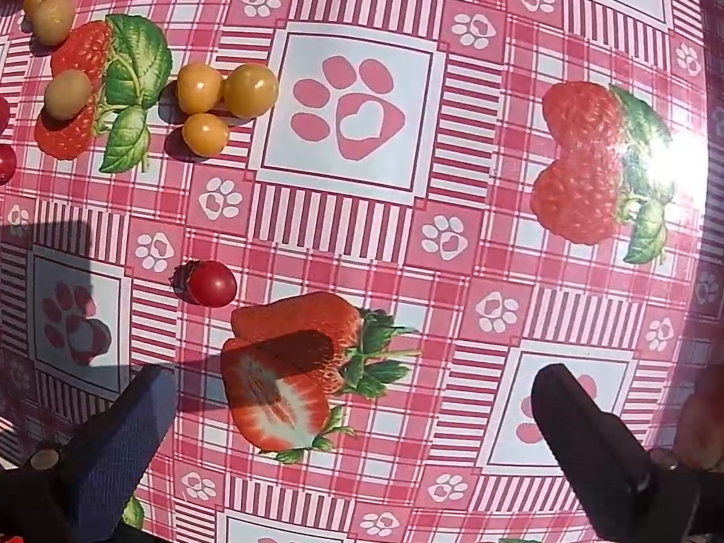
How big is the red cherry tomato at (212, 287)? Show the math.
Physical size ~ 2.3 cm
Edge pixels: (212, 261), (212, 307)
Apparent size = 307 - 261 = 46 px
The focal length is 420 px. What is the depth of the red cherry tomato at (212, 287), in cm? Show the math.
Depth = focal length * physical size / apparent size = 420 * 2.3 / 46 = 21.0 cm
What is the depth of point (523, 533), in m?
0.226
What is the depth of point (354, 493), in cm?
22.6
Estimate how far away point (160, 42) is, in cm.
20.6
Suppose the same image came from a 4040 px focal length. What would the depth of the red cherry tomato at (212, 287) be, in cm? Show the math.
Depth = focal length * physical size / apparent size = 4040 * 2.3 / 46 = 202.0 cm
